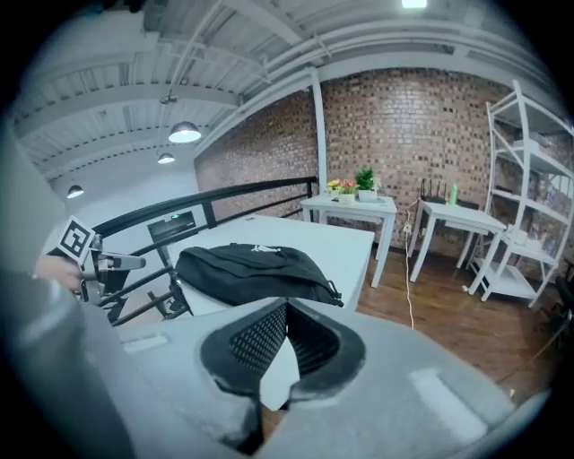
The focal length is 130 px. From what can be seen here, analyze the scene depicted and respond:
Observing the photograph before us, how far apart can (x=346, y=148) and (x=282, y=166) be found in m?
1.13

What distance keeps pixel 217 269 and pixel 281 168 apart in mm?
2386

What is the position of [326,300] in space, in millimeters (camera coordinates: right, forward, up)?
(66, 218, -118)

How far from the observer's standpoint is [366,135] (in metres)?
1.34

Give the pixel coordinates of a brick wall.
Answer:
(404, 135)

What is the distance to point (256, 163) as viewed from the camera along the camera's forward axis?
2.64m

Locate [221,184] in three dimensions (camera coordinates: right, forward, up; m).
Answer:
(-2.054, 3.794, 1.488)

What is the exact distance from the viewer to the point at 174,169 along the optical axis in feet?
13.83

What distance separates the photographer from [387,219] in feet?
2.89

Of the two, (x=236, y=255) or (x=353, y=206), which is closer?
(x=236, y=255)

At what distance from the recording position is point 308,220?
4.466ft

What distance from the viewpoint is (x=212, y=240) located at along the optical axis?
61.1 centimetres

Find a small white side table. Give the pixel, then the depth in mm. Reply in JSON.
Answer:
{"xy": [350, 209], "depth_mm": 1039}

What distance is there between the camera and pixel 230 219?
1044 mm

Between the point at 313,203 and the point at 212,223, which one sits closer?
the point at 212,223

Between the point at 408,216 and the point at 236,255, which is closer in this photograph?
the point at 236,255

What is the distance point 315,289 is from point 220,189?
3.170 ft

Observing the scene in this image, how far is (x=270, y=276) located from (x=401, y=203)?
1.88 metres

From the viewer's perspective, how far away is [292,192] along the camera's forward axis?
2.36 meters
